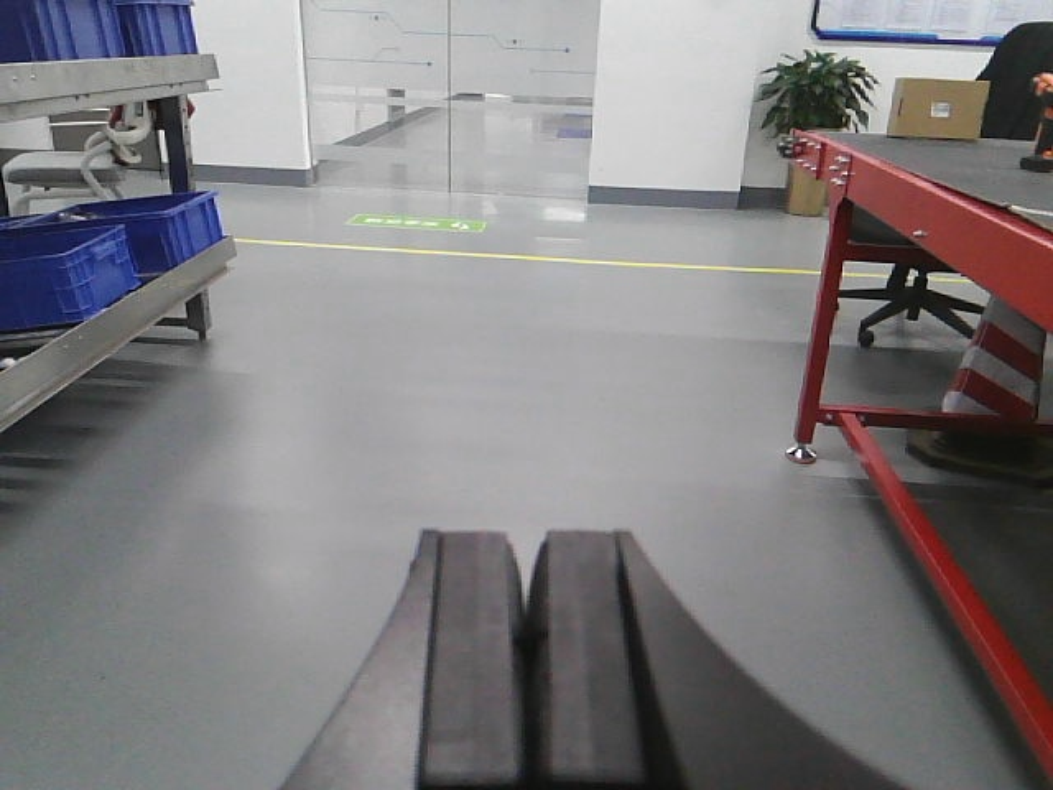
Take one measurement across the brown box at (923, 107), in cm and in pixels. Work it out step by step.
Real size ≈ 23.4 cm
Endpoints: (891, 106), (982, 110)
Apparent size = √((982 - 891)² + (110 - 106)²) = 91 px
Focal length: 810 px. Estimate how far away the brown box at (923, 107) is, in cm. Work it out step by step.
Distance from the camera = focal length · real size / apparent size = 810 · 23.4 / 91 = 208.3 cm
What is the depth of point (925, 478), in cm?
204.6
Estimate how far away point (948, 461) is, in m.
2.079
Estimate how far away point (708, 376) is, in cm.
260.7
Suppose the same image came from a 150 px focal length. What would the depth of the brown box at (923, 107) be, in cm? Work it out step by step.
Distance from the camera = focal length · real size / apparent size = 150 · 23.4 / 91 = 38.6 cm
